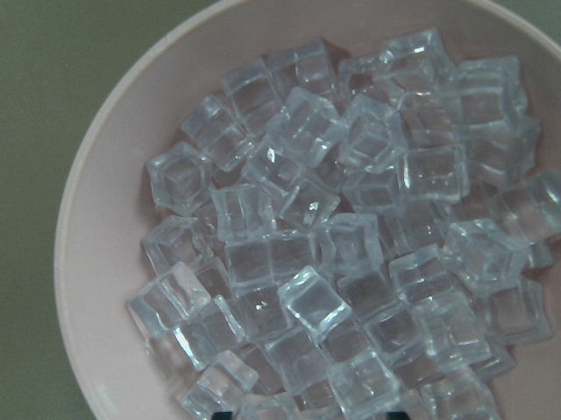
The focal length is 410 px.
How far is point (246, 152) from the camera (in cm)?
17.8
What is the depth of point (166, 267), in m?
0.185
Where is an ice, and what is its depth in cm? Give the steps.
Position in the image: (180, 175)
Edges: (153, 197), (210, 163)
Size in the image = sqrt((210 - 153)**2 + (197 - 163)**2) = 66 px
Actual size ~ 3.0 cm
Depth = focal length * actual size / size in the image = 410 * 3.0 / 66 = 18.6 cm
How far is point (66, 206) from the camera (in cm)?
14.1
